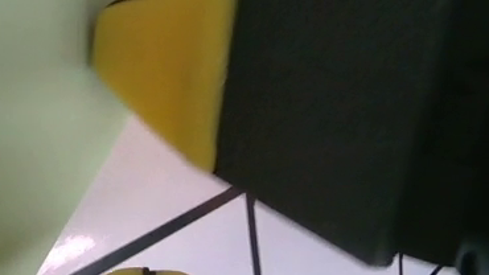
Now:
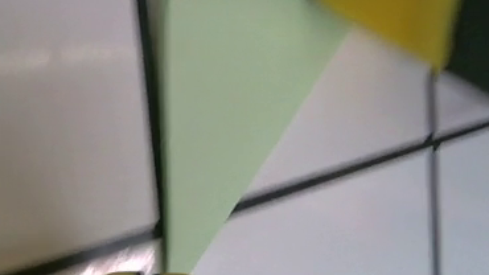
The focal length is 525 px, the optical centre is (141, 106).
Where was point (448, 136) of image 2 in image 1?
hidden
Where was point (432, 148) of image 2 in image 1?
[246, 193]
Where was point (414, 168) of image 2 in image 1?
[232, 209]
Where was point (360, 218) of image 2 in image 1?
out of view
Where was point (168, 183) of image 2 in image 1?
out of view
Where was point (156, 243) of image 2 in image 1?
out of view
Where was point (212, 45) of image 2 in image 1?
out of view
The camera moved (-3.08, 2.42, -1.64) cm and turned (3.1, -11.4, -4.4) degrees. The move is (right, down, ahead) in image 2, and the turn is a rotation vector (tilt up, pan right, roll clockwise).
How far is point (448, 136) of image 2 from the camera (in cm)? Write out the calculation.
In image 1: hidden, so can't triangulate
Depth by eye ~ 17.0 cm
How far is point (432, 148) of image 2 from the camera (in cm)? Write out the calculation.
In image 1: (246, 193)
Lens distortion: small
With the camera's turn undone = (246, 193) rotated by (-3.1, 11.4, 4.4) degrees = (354, 242)
Shift in y = 242 - 148 = 94 px
Pixels from centre = 242 - 106 = 136 px
Depth = (focal length * move down - pixels from centre * move ahead) / shift = (525 * 2.42 - 136 * (-1.64)) / 94 = (1270.5 - (-223.04)) / 94 = 1493.54 / 94 = 15.9 cm
